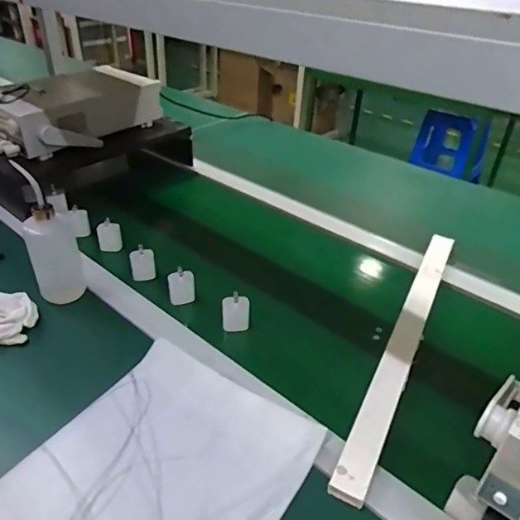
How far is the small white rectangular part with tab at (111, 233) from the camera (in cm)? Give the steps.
Opposite edges: (107, 217), (107, 252)
Physical span ≈ 6.8 cm
Span in the image = 252 - 217 = 35 px
Focal length ≈ 470 px
Distance from the camera = focal length * physical span / span in the image = 470 * 6.8 / 35 = 91.3 cm
